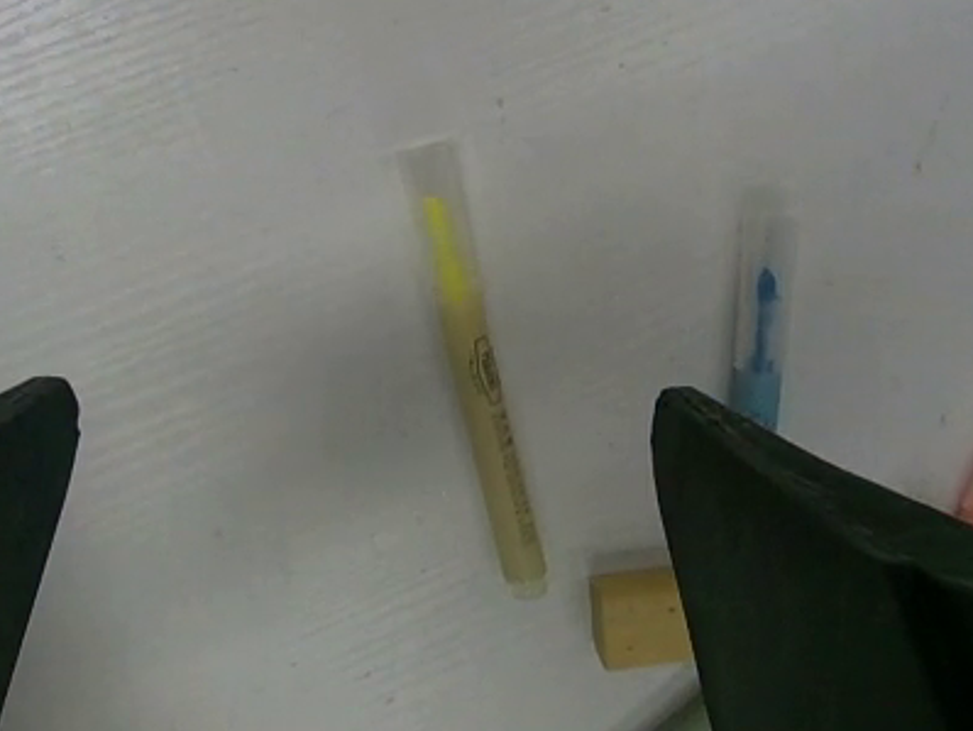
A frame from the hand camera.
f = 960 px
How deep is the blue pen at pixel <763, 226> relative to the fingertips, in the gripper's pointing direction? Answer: ~8.3 centimetres.
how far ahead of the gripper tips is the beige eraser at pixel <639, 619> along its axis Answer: ~0.9 centimetres.
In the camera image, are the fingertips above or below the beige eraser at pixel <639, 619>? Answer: Above.
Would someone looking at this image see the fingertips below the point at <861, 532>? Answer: No.
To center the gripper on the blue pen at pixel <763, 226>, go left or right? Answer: Right.
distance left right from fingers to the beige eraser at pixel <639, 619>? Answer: 6.9 centimetres to the right.
